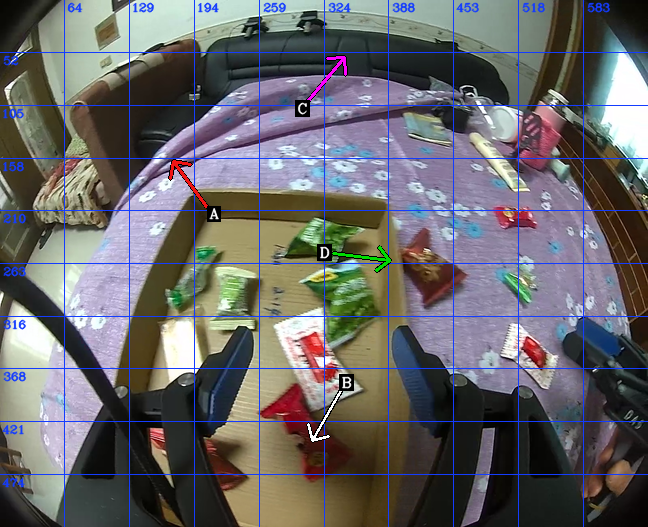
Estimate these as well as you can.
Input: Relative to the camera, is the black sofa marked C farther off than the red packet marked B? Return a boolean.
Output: true
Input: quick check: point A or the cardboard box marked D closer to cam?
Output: It's the cardboard box marked D.
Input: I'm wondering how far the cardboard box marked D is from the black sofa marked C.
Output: Around 130.8 cm.
